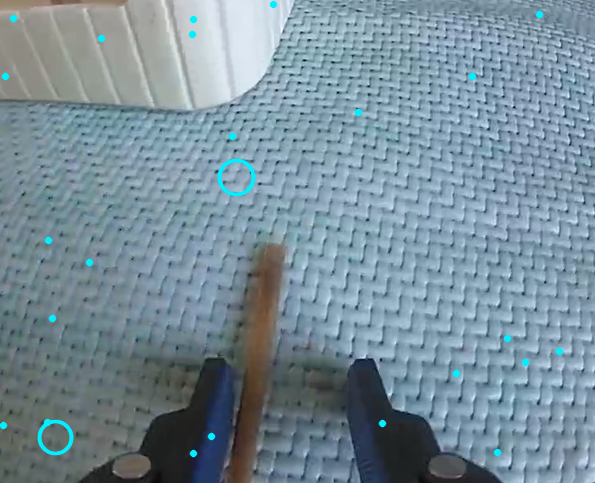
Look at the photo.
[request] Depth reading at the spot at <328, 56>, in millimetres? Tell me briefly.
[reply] Close to 194 millimetres.
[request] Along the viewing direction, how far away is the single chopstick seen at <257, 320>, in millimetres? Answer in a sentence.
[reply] That's 135 millimetres.
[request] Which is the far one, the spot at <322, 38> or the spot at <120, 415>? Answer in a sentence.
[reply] It would be the spot at <322, 38>.
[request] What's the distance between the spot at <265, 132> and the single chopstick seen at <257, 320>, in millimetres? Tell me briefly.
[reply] Close to 69 millimetres.
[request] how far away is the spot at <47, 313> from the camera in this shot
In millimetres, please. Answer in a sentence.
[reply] The spot at <47, 313> sits about 138 millimetres away.
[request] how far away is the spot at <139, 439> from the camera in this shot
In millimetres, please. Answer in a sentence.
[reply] It's roughly 120 millimetres from the lens.
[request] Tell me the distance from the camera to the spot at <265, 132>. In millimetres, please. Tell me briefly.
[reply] 171 millimetres, roughly.
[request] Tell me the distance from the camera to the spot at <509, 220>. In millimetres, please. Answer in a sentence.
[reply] It's roughly 152 millimetres from the lens.
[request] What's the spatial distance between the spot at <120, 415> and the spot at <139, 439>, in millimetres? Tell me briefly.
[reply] 9 millimetres
